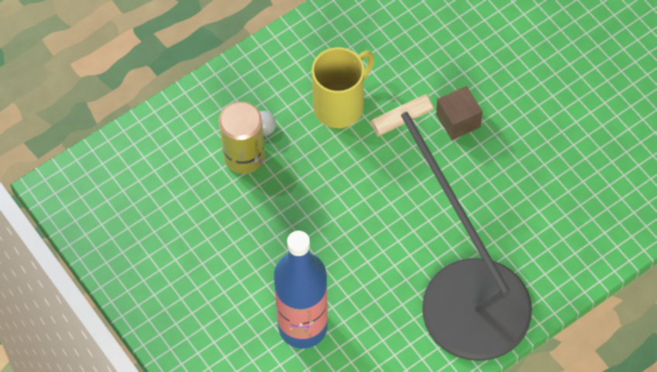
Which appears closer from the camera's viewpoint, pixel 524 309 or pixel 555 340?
pixel 524 309

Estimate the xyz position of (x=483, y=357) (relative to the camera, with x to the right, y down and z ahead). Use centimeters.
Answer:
(23.2, 25.7, 285.7)

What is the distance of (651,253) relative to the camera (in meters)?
2.948

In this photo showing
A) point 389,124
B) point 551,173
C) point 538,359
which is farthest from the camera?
point 538,359

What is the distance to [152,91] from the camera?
12.758ft

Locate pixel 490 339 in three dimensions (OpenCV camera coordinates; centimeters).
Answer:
(24.4, 23.0, 286.6)

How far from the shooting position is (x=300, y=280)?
8.830 feet

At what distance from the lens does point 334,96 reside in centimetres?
296.2

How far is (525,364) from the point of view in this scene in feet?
11.851

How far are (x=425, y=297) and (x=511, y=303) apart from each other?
0.428 feet

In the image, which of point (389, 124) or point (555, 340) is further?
point (555, 340)

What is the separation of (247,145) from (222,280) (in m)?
0.212

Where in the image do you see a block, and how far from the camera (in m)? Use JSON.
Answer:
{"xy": [459, 112], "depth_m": 3.002}

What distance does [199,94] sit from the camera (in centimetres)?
308.2

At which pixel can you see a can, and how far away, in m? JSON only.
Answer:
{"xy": [242, 137], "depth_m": 2.909}

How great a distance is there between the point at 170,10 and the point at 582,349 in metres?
1.111

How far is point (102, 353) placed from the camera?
2277mm

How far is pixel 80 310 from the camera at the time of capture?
229.1cm

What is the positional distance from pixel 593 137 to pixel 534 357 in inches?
27.75
